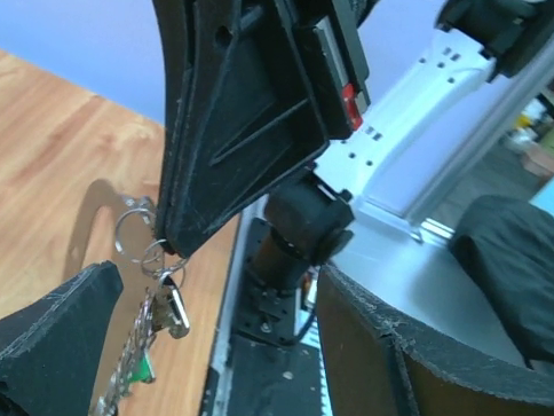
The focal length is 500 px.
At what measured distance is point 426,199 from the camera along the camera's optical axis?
2.829 ft

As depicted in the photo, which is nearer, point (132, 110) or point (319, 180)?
point (319, 180)

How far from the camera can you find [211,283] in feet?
1.79

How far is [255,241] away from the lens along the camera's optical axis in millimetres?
627

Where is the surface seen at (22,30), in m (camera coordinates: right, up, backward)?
(-0.404, 0.283, -0.744)

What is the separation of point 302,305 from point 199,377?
178 millimetres

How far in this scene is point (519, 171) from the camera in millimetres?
4795

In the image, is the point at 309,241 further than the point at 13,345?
Yes

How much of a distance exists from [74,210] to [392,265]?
461 mm

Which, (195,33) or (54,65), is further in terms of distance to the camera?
(54,65)

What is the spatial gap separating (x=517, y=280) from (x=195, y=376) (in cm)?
50.0

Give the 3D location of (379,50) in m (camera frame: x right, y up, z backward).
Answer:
(0.146, 0.228, -0.746)

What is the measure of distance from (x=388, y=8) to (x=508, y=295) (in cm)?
42.8

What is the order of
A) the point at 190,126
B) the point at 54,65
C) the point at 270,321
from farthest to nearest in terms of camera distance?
the point at 54,65 → the point at 270,321 → the point at 190,126

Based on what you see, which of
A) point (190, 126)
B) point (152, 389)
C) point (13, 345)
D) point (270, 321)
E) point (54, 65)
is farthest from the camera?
point (54, 65)

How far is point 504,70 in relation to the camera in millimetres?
496

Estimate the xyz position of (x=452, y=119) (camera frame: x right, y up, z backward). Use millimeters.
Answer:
(262, 133, -788)

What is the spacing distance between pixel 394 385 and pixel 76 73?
0.81 m

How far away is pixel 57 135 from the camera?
0.61 m

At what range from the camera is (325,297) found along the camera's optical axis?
138mm

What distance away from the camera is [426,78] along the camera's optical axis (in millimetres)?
498

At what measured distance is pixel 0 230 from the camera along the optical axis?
0.45m

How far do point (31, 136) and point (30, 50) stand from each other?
0.27m
